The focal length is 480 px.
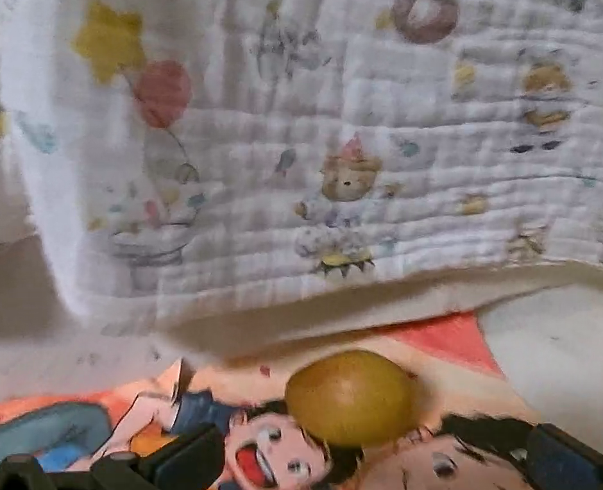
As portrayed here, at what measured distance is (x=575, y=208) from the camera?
0.270 m

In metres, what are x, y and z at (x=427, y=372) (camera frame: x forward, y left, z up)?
(0.295, -0.082, -0.083)

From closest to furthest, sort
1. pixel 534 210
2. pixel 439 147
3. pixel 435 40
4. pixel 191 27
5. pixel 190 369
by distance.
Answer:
pixel 191 27 → pixel 435 40 → pixel 439 147 → pixel 534 210 → pixel 190 369

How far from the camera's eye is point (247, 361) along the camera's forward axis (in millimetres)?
304

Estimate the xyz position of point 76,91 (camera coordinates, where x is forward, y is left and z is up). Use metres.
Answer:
(0.155, 0.084, 0.058)

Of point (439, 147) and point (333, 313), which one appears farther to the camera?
point (333, 313)

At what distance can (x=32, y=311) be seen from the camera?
25.9cm

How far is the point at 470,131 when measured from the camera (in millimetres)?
242

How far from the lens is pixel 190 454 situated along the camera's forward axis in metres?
0.112

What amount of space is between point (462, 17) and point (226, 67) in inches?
4.75

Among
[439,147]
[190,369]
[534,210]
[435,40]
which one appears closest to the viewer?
[435,40]

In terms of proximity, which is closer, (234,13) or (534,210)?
(234,13)

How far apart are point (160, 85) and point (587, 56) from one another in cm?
23.3

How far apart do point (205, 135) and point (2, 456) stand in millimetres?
233

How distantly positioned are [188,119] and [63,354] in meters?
0.183

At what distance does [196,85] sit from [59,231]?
3.15 inches

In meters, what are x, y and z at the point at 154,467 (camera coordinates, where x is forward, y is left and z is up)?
(0.097, 0.036, -0.049)

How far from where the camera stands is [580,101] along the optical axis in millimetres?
241

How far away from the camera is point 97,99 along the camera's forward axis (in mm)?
160

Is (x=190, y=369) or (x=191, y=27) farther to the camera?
(x=190, y=369)

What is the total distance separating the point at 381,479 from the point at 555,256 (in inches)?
7.21

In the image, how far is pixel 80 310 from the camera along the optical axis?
0.628 feet

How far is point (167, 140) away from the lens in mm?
183
